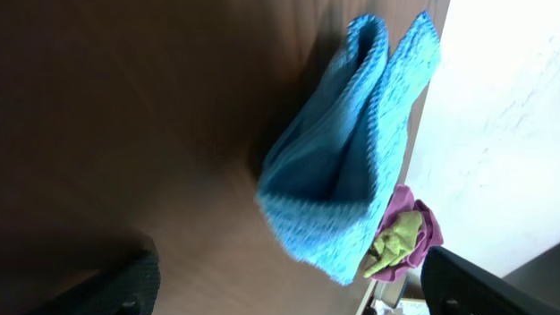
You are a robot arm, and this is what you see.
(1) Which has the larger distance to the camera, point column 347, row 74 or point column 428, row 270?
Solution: Point column 347, row 74
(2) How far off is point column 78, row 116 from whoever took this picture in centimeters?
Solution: 6.5 cm
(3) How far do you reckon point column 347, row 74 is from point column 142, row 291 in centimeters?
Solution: 10.6 cm
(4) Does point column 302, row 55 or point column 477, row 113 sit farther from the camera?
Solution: Point column 477, row 113
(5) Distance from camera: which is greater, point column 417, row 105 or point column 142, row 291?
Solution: Point column 417, row 105
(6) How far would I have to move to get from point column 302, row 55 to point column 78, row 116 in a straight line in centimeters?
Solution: 9.4 cm
